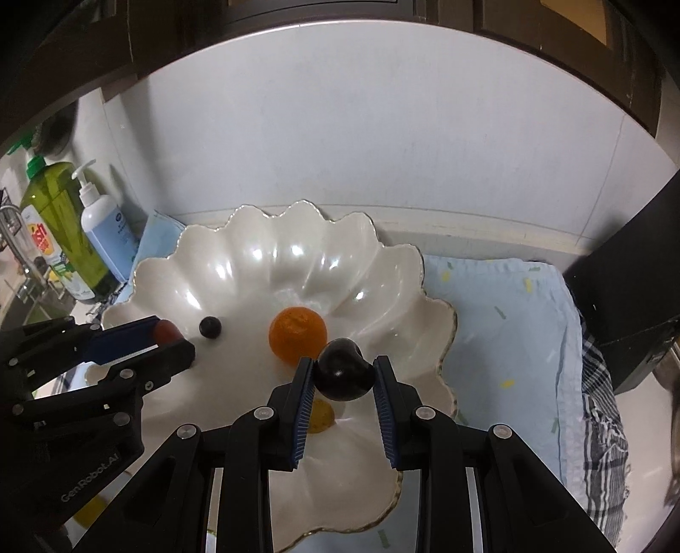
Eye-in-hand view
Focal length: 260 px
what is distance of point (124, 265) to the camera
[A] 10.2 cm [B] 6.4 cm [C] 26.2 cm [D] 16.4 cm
[C]
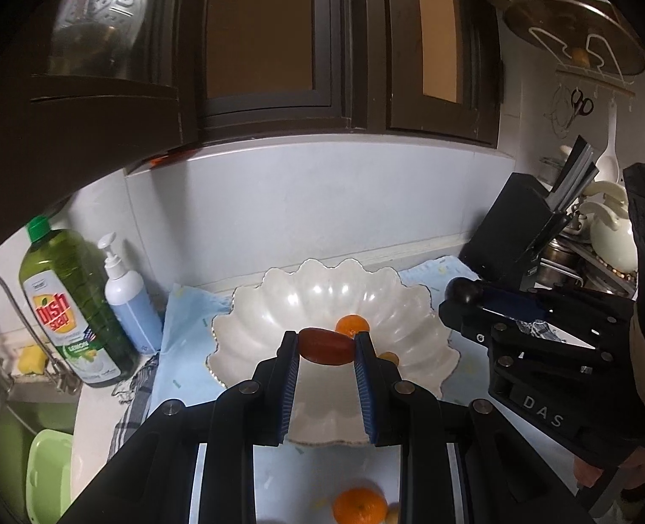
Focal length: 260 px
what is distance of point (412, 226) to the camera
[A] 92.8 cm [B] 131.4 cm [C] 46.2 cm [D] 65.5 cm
[C]
